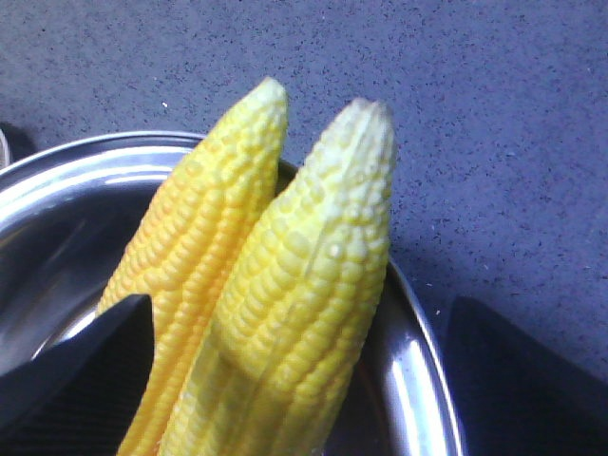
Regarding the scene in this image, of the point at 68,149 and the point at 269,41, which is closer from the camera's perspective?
the point at 68,149

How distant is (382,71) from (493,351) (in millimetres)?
300

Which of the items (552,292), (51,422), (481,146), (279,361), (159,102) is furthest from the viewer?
(159,102)

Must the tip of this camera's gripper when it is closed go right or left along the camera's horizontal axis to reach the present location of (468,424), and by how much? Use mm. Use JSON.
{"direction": "right", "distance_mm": 37}

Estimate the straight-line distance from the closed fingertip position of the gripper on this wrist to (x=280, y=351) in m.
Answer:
0.01

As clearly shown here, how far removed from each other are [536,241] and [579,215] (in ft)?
0.10

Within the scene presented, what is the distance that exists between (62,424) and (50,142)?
0.37 metres

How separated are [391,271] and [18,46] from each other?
0.46m

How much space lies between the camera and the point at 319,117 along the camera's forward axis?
35.2 cm

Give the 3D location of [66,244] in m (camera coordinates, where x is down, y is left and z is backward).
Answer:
(0.014, 0.107, -0.214)

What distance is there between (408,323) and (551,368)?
0.190 feet

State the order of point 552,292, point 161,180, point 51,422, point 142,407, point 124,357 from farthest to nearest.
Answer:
1. point 552,292
2. point 161,180
3. point 142,407
4. point 124,357
5. point 51,422

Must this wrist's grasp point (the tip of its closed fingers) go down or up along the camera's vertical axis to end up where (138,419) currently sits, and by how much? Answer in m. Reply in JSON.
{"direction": "down", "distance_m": 0.039}

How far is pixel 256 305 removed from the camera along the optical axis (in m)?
0.13

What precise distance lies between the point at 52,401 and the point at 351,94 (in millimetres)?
316

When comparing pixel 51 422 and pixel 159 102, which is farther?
pixel 159 102

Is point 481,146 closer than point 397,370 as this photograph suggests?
No

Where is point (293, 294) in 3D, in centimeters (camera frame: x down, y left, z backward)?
(2.1, 0.3, -12.2)

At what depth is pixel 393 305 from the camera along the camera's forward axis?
0.14 metres

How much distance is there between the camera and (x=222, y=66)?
39.2 centimetres

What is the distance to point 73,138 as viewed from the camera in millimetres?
386

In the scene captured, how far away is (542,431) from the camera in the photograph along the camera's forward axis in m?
0.08

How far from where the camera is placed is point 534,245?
282 millimetres

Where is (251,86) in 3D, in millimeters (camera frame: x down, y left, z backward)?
(-102, 42, -377)

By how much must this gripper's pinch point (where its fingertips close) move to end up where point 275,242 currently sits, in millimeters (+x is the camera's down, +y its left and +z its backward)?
(-22, 8, -7)

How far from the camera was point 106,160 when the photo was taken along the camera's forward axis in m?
0.20

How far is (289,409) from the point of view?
0.420 ft
